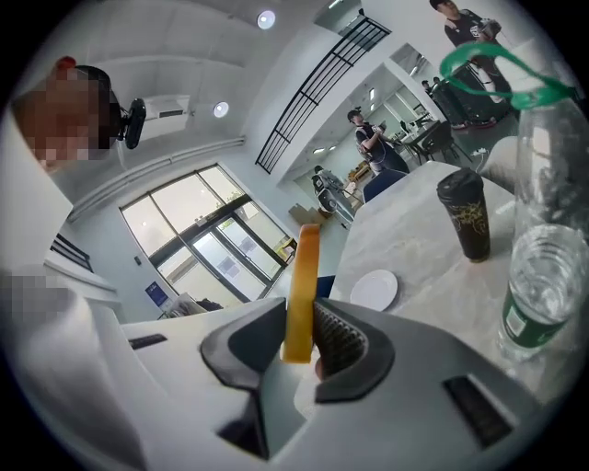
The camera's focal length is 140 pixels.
farther from viewpoint the plate located at (375, 290) vs the bread slice located at (303, 268) ... plate
distance camera to the surface at (250, 126) (cm) ... 444
extra camera distance the surface at (230, 286) compared to the surface at (330, 210) (cm) ... 62
which nearer the surface at (323, 135) vs the surface at (206, 241) ... surface at (206, 241)
the surface at (215, 294) camera distance (cm) ... 297
the bread slice located at (303, 268) ↔ the surface at (215, 294) distance (cm) ... 381
